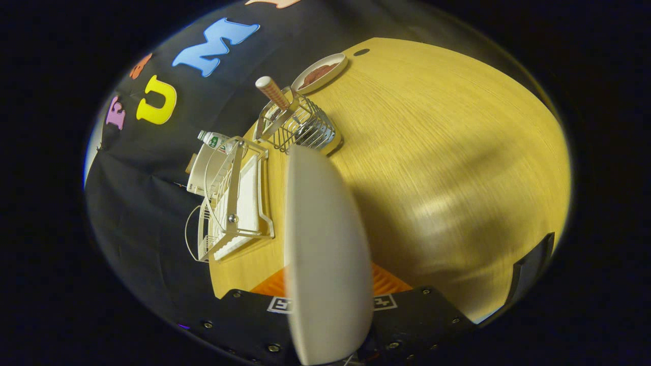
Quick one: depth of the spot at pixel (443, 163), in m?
0.133
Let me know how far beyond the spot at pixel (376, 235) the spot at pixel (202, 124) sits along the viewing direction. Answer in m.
0.416
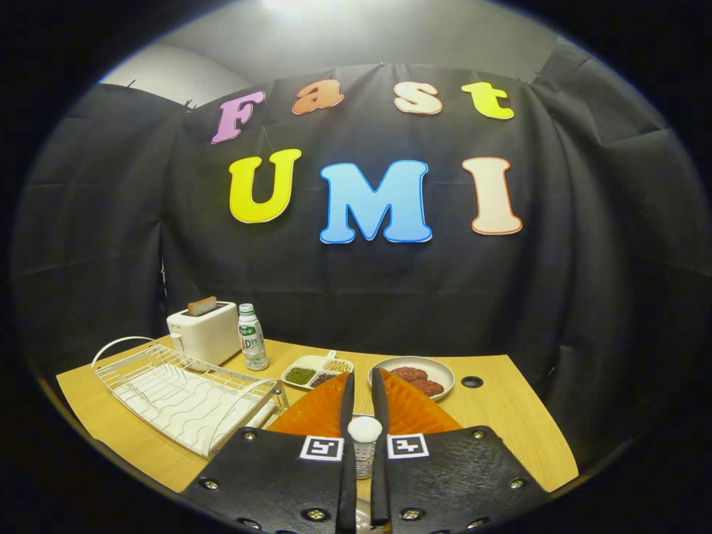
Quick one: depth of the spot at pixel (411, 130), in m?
0.692
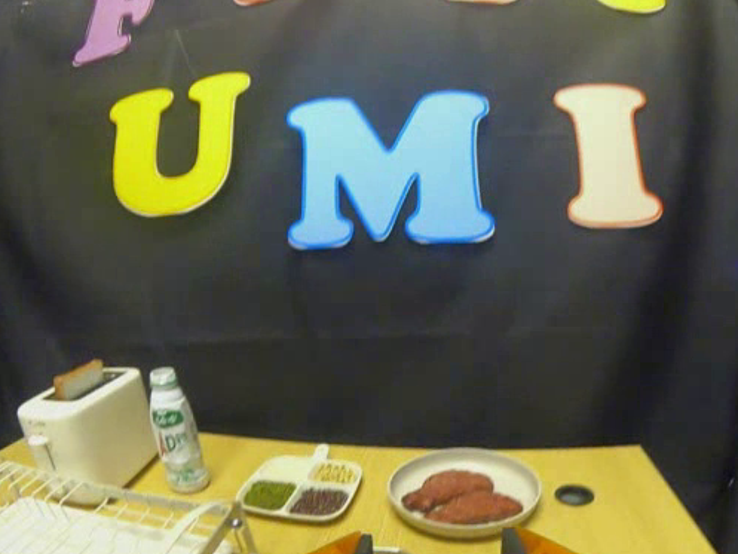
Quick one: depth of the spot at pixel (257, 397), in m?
0.866
